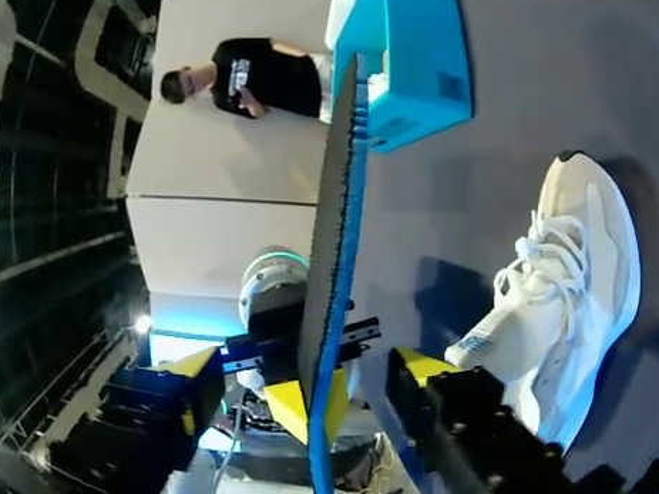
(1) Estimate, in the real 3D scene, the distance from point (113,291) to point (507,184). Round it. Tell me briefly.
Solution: Looks like 6.3 metres.
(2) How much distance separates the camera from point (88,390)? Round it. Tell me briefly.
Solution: It's about 3.6 metres away.
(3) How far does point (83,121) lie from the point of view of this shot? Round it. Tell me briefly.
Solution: Its depth is about 3.3 metres.
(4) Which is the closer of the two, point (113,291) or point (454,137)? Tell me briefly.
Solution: Looks like point (454,137).
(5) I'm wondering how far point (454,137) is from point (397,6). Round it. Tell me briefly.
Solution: 0.2 metres or so.
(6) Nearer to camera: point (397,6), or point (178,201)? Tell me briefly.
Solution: Point (397,6) is the nearer one.
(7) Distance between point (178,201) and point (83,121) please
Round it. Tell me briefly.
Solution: Close to 4.0 metres.
